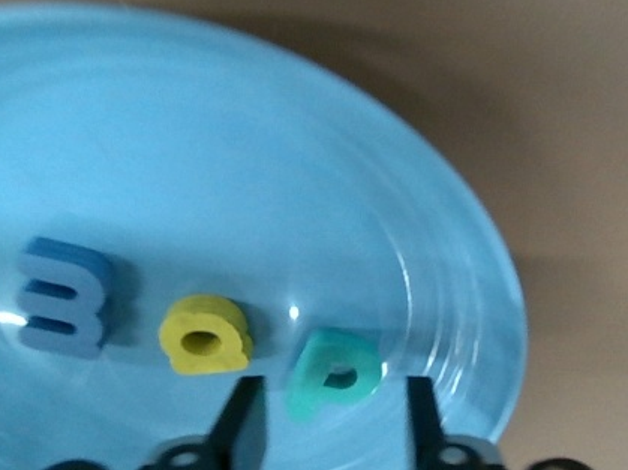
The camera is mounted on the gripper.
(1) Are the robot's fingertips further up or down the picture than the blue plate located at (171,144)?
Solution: In the picture, the robot's fingertips appear further down.
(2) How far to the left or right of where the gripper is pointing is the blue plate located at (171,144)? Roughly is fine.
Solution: 0.04m to the left or so.
